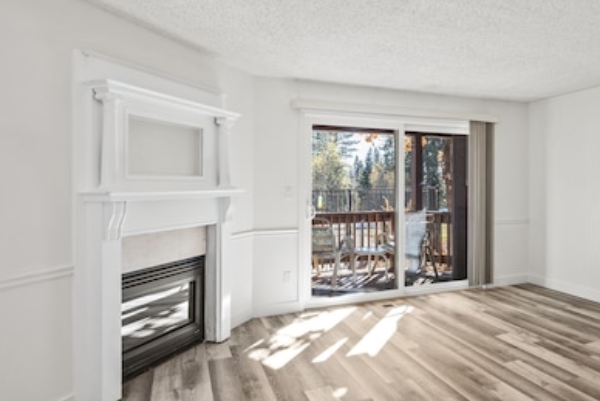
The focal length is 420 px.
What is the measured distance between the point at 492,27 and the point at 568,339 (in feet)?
8.47

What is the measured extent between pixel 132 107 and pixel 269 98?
1.66 meters

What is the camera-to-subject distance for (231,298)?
384cm

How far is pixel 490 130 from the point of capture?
501cm

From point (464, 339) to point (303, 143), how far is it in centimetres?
241

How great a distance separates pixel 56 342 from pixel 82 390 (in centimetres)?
35

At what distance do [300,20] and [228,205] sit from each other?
1600 mm

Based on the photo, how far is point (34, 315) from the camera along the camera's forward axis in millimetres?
2407

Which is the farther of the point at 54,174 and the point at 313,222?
the point at 313,222

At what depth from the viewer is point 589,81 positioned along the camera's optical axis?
3977 mm

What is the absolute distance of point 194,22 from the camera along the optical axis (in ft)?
9.53

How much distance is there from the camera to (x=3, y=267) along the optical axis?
89.8 inches

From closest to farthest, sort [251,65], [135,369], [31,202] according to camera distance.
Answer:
[31,202]
[135,369]
[251,65]

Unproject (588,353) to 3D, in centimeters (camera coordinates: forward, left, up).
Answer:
(294, -222, -118)

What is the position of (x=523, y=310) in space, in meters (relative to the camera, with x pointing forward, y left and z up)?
(4.08, -2.34, -1.15)

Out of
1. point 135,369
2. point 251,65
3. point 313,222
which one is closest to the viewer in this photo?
point 135,369

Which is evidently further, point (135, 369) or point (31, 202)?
point (135, 369)

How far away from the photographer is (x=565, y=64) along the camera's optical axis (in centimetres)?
343

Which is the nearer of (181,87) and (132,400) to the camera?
(132,400)

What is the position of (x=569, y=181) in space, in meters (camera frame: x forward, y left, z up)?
(4.61, -3.24, 0.22)

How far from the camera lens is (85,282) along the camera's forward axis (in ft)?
8.57

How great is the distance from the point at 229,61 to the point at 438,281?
3580 millimetres

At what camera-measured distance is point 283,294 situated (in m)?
4.32
